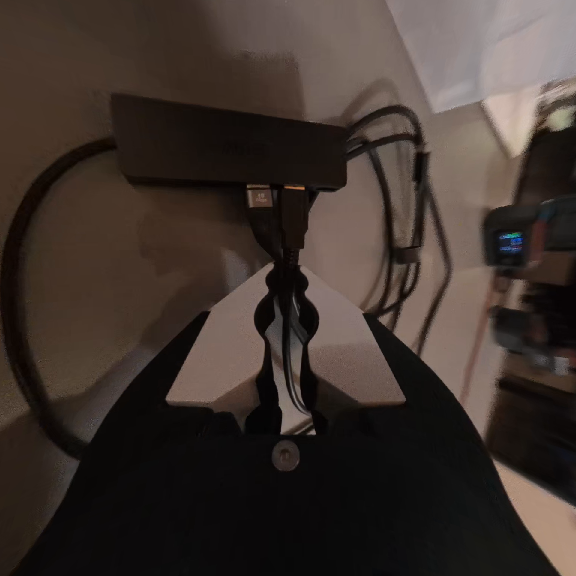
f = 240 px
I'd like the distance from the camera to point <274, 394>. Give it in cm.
Looks like 17.4 centimetres.
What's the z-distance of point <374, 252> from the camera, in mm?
Maybe 212 millimetres.
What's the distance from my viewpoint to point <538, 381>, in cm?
Its depth is about 287.9 centimetres.
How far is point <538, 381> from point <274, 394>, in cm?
They're about 416.2 centimetres apart.
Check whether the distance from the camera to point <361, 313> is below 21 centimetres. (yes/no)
yes
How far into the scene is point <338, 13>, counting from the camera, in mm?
The camera is 151 millimetres from point <338, 13>.
